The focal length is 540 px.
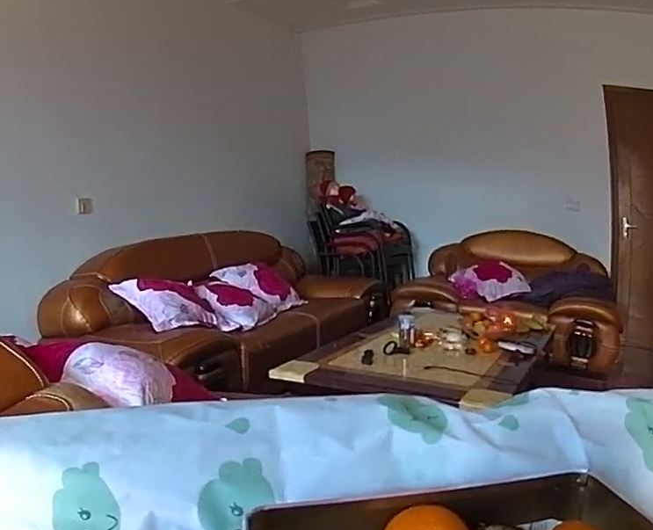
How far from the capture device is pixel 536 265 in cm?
380.3

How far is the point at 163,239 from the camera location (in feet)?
10.001

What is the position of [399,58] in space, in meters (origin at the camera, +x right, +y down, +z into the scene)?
(0.687, -1.865, 4.534)

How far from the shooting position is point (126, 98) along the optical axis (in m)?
3.040

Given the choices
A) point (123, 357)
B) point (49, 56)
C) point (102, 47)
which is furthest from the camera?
point (102, 47)

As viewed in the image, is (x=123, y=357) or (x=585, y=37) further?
(x=585, y=37)

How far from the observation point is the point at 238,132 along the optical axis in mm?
4013

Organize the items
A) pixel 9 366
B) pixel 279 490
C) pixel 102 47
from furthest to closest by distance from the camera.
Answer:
pixel 102 47 → pixel 9 366 → pixel 279 490

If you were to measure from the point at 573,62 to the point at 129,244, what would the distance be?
3.706 metres

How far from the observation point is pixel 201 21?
144.42 inches

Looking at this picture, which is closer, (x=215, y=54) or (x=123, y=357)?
(x=123, y=357)

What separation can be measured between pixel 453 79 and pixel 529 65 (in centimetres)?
66.9

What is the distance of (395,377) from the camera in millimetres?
1664

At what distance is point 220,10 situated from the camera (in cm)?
385.5

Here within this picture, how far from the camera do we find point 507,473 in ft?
0.941

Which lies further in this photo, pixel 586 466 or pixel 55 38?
pixel 55 38

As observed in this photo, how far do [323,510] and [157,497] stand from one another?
0.101m

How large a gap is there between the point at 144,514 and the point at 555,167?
14.453ft

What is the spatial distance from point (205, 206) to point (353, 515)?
11.592 feet

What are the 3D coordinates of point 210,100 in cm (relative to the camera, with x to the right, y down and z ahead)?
(-78.1, -122.6, 373.9)

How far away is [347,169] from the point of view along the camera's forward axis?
4815 millimetres

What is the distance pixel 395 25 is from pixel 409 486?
15.943 feet

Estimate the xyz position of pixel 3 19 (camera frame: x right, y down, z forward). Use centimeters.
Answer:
(-156.2, -143.1, 227.0)
